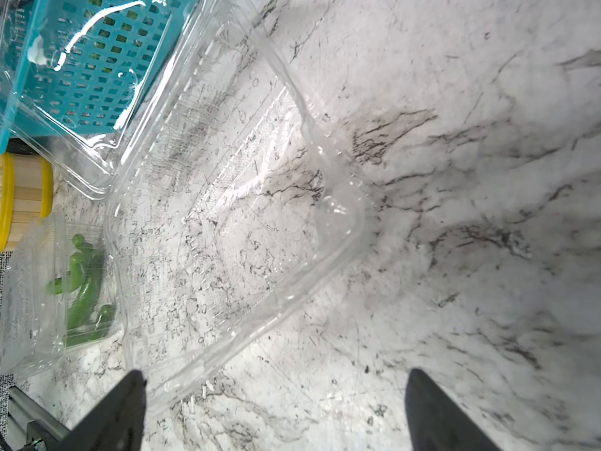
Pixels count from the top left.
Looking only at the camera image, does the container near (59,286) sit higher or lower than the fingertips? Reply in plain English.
The container near (59,286) is higher in the camera image.

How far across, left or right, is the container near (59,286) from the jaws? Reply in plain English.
The lateral move that lines the hand up with the container near (59,286) is 22.0 cm left.

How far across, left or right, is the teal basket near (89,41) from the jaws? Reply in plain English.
The lateral move that lines the hand up with the teal basket is 14.4 cm left.

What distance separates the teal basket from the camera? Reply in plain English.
The teal basket appears at a camera distance of 25.0 cm.

